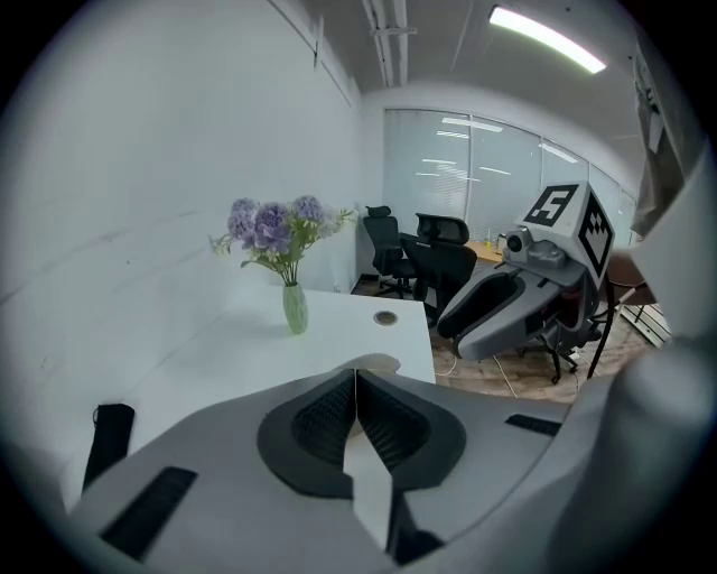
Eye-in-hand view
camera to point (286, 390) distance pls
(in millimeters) About 70 millimeters.
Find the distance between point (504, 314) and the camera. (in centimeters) About 10.8 centimeters.
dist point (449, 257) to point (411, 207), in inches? About 61.0 inches.
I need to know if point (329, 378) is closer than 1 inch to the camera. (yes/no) No.
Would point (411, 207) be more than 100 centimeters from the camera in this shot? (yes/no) Yes.
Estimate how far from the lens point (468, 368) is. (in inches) About 45.1 inches.
